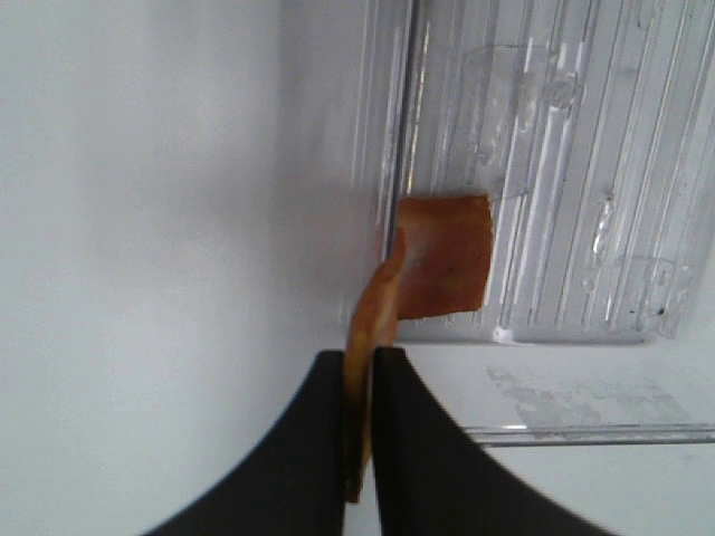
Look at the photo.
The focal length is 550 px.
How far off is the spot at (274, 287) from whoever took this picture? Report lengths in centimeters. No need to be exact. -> approximately 19 centimeters
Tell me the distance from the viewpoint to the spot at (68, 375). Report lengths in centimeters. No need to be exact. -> approximately 19 centimeters
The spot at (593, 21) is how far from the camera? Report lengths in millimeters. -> approximately 180 millimeters
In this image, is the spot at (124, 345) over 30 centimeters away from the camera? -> no
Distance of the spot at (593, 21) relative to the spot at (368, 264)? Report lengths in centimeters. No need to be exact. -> approximately 11 centimeters
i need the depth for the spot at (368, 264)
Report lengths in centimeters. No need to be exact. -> approximately 19 centimeters
